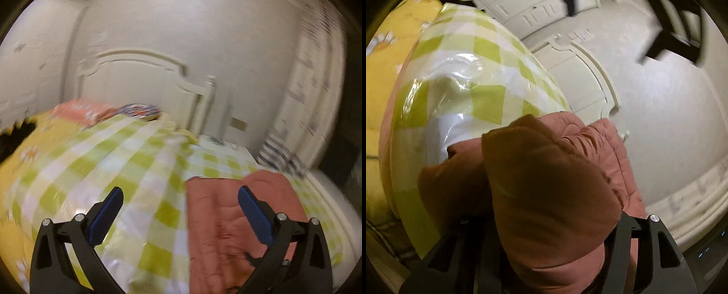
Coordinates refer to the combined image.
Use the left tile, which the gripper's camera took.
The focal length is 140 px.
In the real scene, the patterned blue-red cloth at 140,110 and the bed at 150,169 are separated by 28.8 in, point to point.
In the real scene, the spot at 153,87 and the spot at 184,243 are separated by 48.2 in, point to point.
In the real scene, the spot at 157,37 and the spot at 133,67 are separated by 14.8 in, point to point.
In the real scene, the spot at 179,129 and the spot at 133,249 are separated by 43.8 in, point to point.
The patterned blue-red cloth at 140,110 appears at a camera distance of 37.9 in.
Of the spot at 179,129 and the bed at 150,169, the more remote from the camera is the spot at 179,129.
